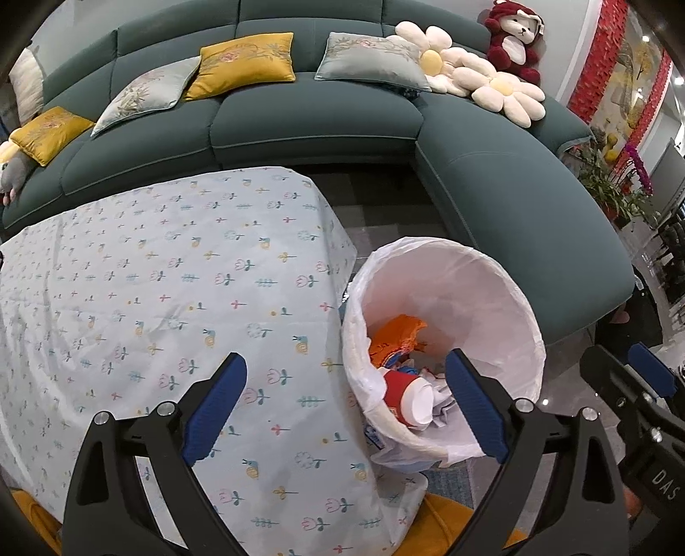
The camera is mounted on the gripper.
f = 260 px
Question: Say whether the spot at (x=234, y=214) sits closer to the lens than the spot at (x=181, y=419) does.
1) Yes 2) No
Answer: 2) No

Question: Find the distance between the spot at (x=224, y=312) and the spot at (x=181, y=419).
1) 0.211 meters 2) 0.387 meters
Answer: 1) 0.211 meters

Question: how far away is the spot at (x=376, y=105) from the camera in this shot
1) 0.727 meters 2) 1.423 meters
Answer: 1) 0.727 meters

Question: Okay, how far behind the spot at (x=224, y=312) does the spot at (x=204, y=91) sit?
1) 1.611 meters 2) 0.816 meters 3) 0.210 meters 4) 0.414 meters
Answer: 4) 0.414 meters

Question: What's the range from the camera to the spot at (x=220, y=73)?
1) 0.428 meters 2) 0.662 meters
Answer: 2) 0.662 meters

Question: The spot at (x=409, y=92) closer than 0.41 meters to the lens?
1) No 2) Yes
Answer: 1) No

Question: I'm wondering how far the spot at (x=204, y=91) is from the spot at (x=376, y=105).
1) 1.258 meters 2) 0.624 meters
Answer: 2) 0.624 meters

